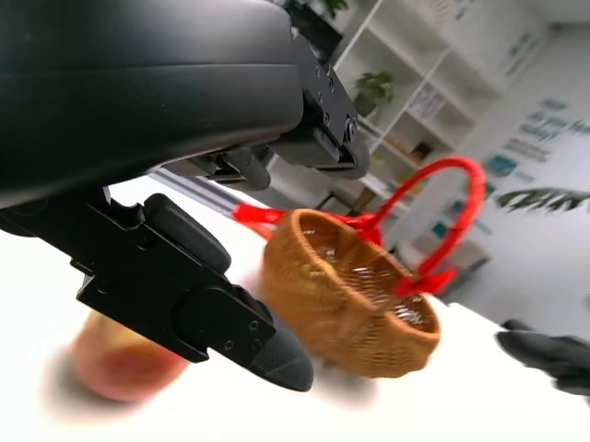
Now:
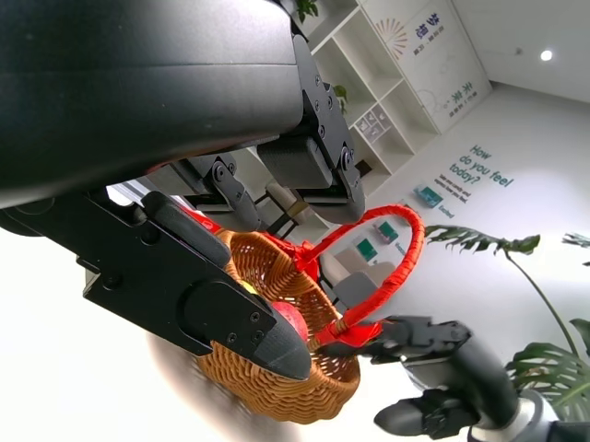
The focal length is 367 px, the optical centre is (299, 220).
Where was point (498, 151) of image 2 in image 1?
[575, 99]
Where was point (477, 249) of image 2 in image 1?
[568, 208]
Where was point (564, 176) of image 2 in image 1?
out of view
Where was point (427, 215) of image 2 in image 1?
[503, 183]
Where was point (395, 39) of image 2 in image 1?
[432, 10]
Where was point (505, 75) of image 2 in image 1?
[568, 13]
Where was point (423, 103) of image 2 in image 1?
[477, 68]
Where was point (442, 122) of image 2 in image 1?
[502, 81]
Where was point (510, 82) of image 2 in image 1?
[576, 19]
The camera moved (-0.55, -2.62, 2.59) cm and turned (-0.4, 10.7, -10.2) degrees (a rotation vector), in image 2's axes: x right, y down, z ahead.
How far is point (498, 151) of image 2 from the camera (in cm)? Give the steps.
In image 1: (575, 99)
Lens distortion: small
Corrected for the turn = (575, 99) rotated by (0.4, -10.7, 10.2) degrees = (495, 150)
Shift in x = 495 - 498 = -3 px, too small to triangulate
Depth ≈ 334.6 cm
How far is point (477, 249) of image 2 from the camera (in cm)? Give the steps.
In image 1: (568, 208)
Lens distortion: small
Corrected for the turn = (568, 208) rotated by (0.4, -10.7, 10.2) degrees = (473, 244)
Shift in y = 244 - 249 = -5 px, too small to triangulate
Depth ≈ 194.4 cm
